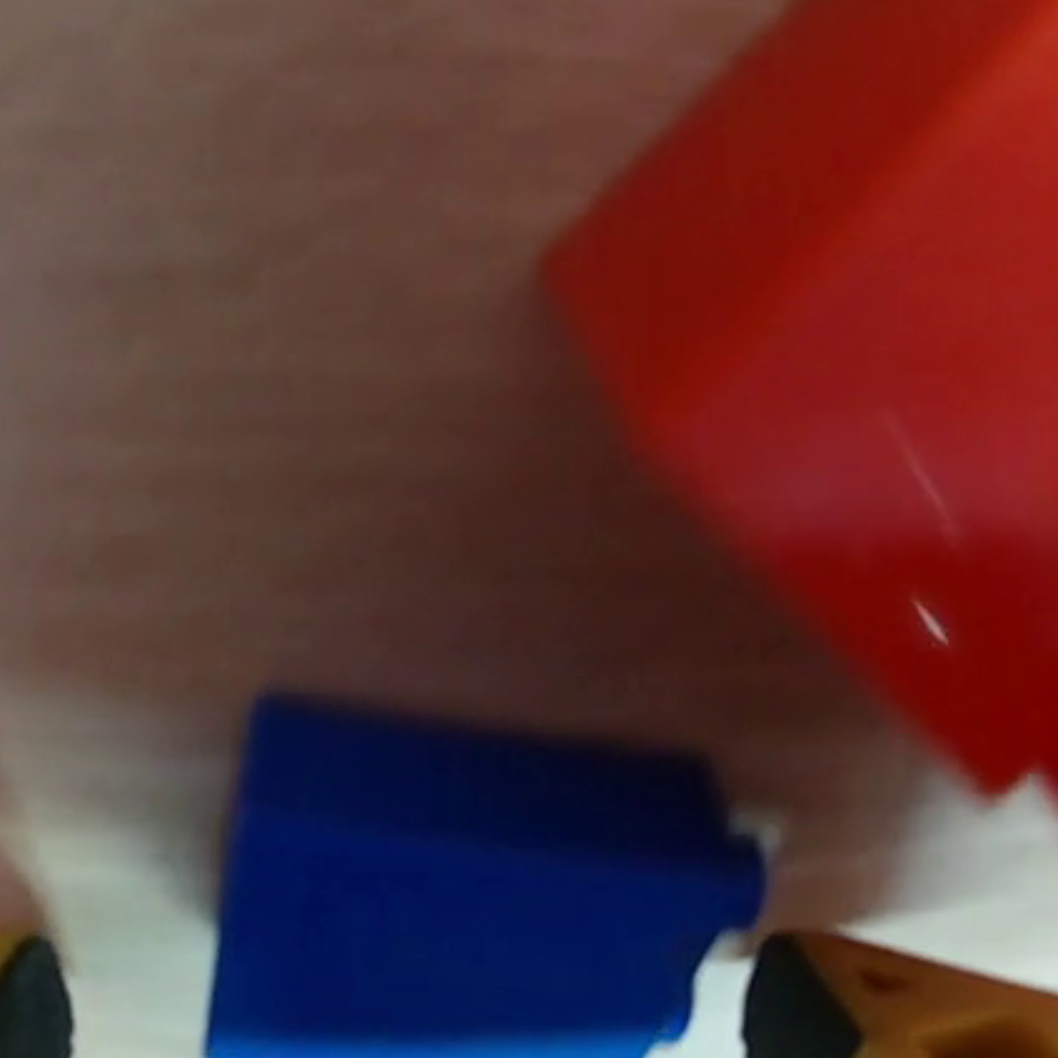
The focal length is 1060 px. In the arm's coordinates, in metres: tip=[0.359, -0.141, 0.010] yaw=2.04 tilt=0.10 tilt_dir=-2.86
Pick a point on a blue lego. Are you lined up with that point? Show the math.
Blue lego: at (467, 924)
Spot straight below the gripper: (422, 990)
Gap right in the picture: about 0.002 m
Gap up in the picture: about 0.022 m
Picture right, in the arm's axes = (cos(yaw), sin(yaw)) = (cos(2.04), sin(2.04)) = (-0.452, 0.892)
Picture up, in the arm's axes = (-sin(yaw), cos(yaw)) = (-0.892, -0.452)
Move = gap right * picture right + gap up * picture up = 0.002 * (-0.452, 0.892) + 0.022 * (-0.892, -0.452) = (-0.021, -0.008) m
New position = tip + move = (0.359, -0.141) + (-0.021, -0.008) = (0.338, -0.149) m
Distance to move = sqrt((-0.021)^2 + (-0.008)^2) = 0.022 m
Lined up (within 0.02 m)? 0.022 >= 0.02, so no
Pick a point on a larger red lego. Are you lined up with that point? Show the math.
Larger red lego: at (986, 420)
Spot straight below the gripper: (422, 990)
Gap right in the picture: about 0.021 m
Gap up in the picture: about 0.067 m
Picture right, in the arm's axes = (cos(yaw), sin(yaw)) = (cos(2.04), sin(2.04)) = (-0.452, 0.892)
Picture up, in the arm's axes = (-sin(yaw), cos(yaw)) = (-0.892, -0.452)
Move = gap right * picture right + gap up * picture up = 0.021 * (-0.452, 0.892) + 0.067 * (-0.892, -0.452) = (-0.069, -0.012) m
New position = tip + move = (0.359, -0.141) + (-0.069, -0.012) = (0.290, -0.153) m
Distance to move = sqrt((-0.069)^2 + (-0.012)^2) = 0.070 m
Lined up (within 0.02 m)? 0.070 >= 0.02, so no
